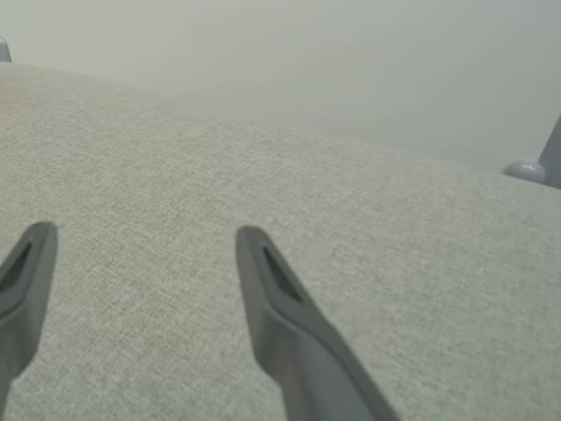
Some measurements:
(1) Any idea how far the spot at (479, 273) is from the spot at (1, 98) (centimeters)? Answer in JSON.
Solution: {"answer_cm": 36.8}
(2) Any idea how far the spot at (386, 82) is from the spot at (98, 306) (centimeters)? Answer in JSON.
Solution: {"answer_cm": 51.6}
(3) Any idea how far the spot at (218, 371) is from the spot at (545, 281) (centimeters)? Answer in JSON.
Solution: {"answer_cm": 15.2}
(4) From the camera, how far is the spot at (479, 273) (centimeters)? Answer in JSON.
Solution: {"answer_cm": 22.8}
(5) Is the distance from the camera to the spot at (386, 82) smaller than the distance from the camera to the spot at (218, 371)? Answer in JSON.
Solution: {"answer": false}
